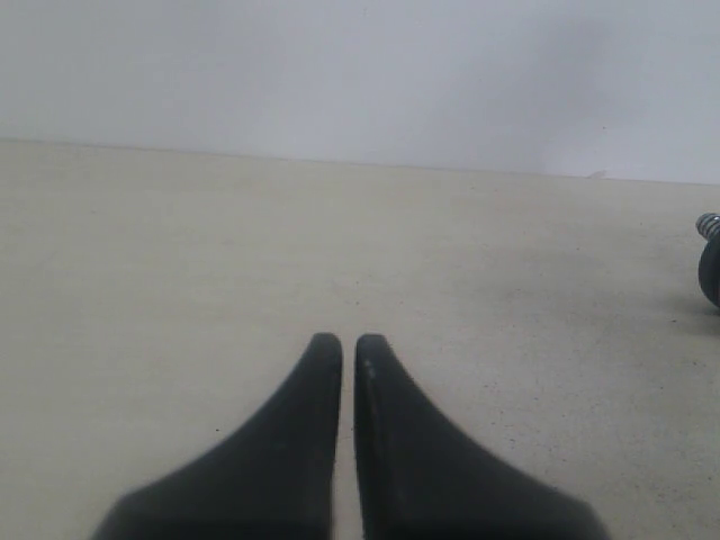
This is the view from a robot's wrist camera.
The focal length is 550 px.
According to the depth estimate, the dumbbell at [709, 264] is 18.3 in from the camera.
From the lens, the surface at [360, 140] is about 27.3 in away.
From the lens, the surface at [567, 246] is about 21.9 in away.
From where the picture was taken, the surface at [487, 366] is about 15.7 in away.
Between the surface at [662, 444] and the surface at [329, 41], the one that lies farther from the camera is the surface at [329, 41].
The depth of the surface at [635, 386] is 15.5 in.
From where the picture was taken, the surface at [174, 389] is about 14.1 in away.
